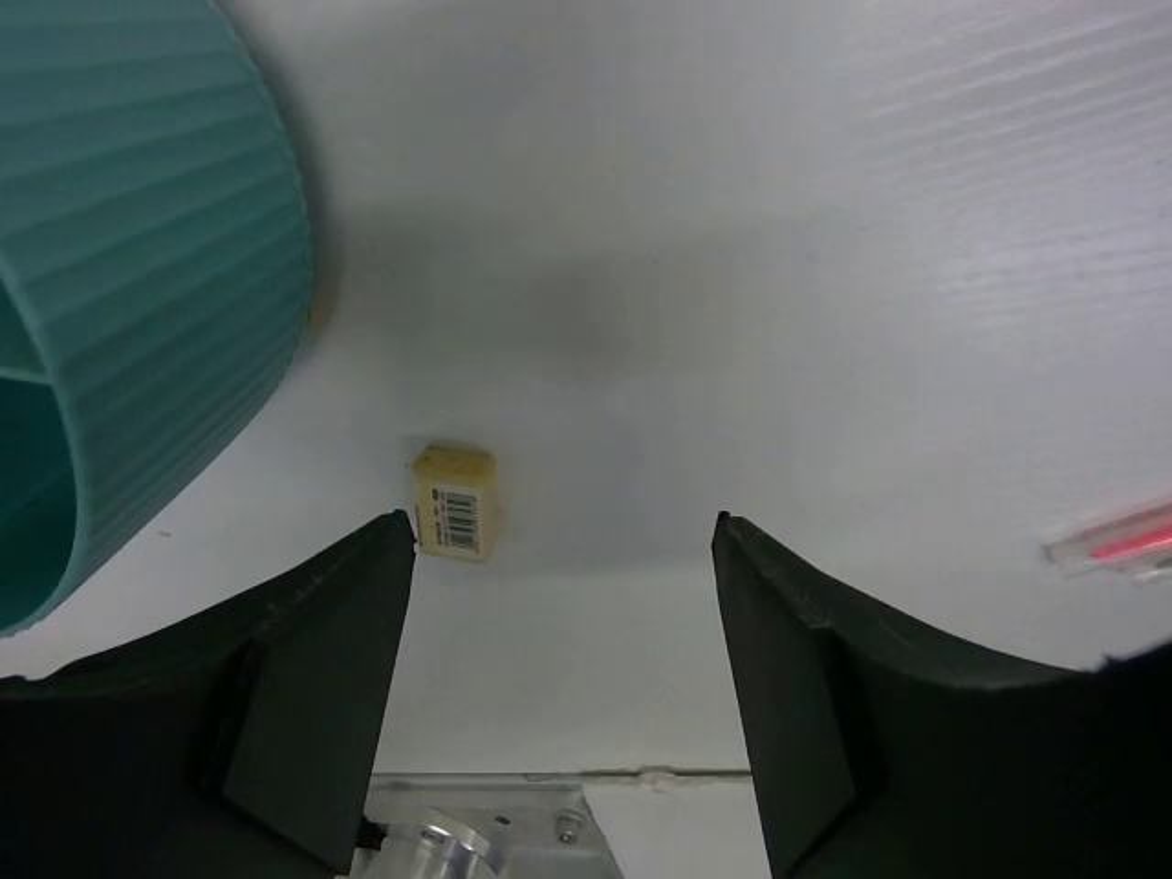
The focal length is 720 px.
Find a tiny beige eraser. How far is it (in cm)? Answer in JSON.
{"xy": [453, 477], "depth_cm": 20.4}
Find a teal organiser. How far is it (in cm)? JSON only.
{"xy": [156, 227], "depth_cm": 11.7}
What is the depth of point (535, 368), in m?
0.193
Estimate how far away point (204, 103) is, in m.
0.132
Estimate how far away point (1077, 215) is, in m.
0.149
